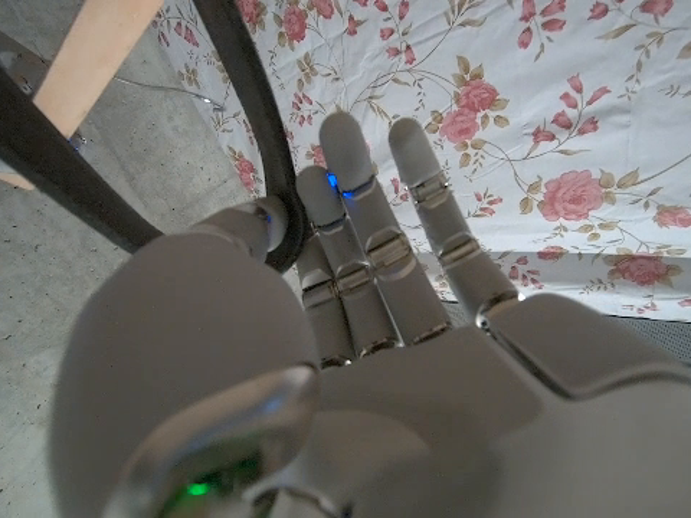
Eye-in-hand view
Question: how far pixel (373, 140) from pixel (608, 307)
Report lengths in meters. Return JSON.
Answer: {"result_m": 0.506}

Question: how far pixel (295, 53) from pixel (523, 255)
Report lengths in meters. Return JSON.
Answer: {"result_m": 0.563}

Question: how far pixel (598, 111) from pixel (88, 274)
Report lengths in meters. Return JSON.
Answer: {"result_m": 0.962}

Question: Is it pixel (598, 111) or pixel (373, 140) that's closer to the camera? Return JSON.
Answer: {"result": "pixel (598, 111)"}

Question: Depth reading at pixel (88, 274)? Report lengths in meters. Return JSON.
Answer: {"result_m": 0.695}

